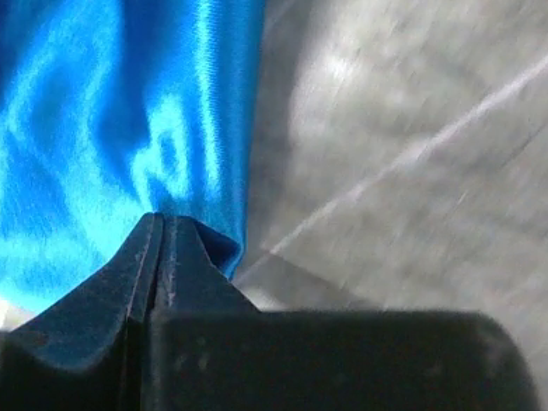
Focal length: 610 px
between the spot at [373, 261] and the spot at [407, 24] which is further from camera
spot at [373, 261]
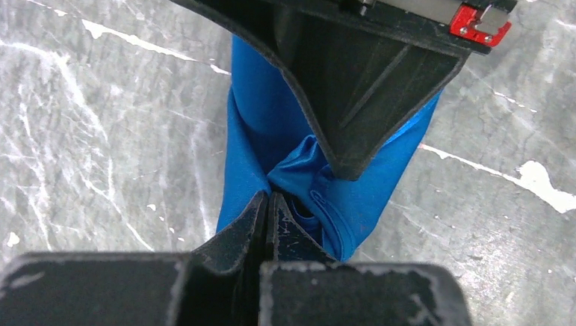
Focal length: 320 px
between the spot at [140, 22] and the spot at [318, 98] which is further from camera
spot at [140, 22]
